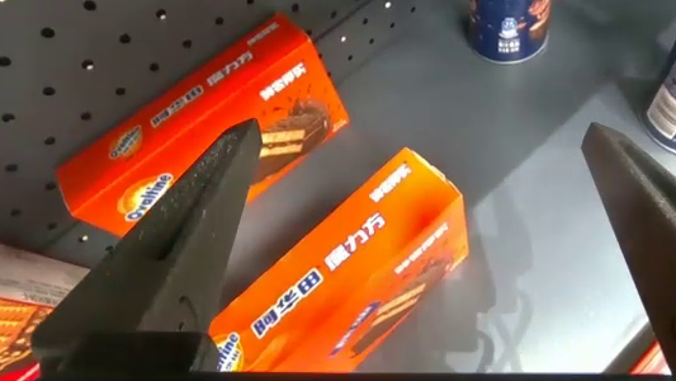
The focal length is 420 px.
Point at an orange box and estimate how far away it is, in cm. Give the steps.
Position in the image: (264, 81)
Edges: (95, 224), (323, 66)
Size in pixels = sqrt((323 - 95)^2 + (224 - 66)^2) = 277 px
True size ≈ 17.1 cm
Depth = focal length * true size / size in pixels = 420 * 17.1 / 277 = 25.9 cm
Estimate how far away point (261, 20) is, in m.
0.28
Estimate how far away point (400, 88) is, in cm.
35.0
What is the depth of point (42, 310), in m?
0.25
